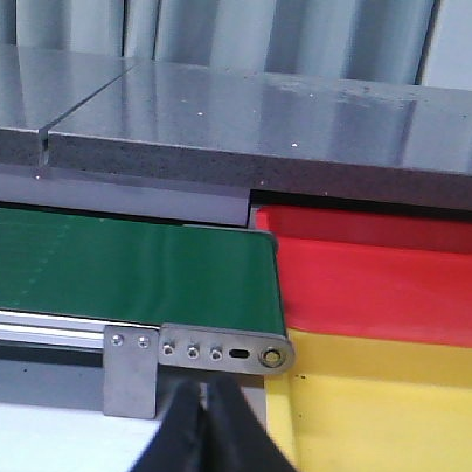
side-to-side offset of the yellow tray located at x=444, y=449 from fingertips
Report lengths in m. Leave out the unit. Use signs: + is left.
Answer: -0.145
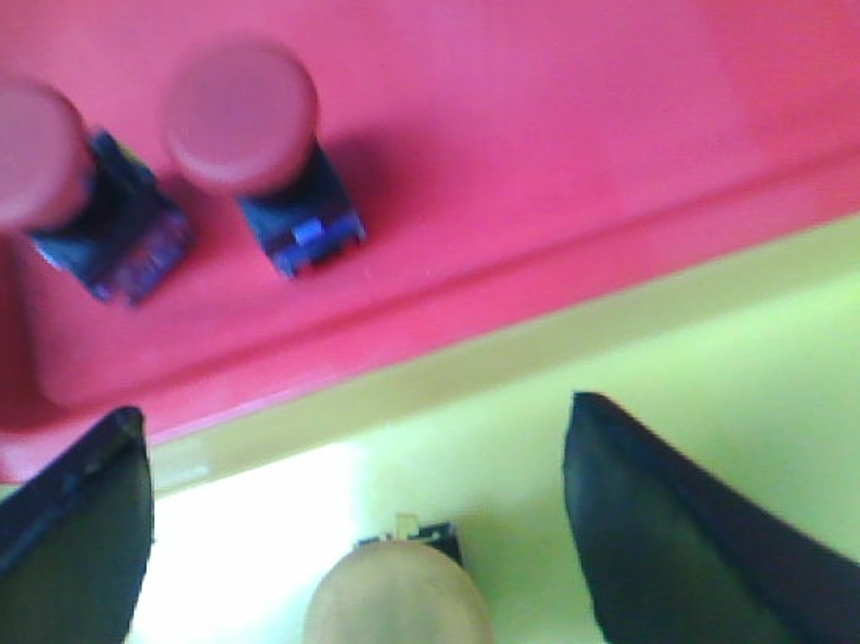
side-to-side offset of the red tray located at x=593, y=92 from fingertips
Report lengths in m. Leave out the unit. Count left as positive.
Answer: -0.075
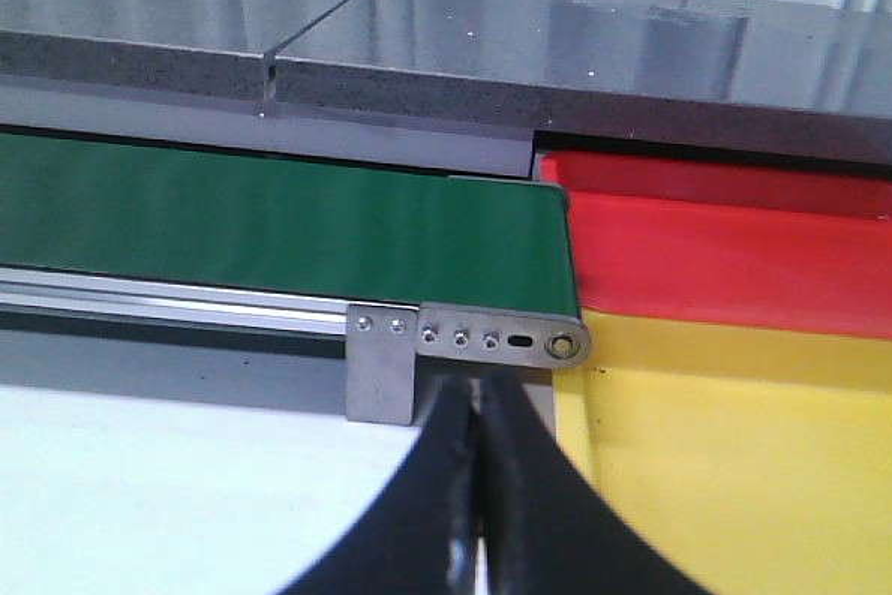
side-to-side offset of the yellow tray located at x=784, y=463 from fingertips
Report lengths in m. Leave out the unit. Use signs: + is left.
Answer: -0.145
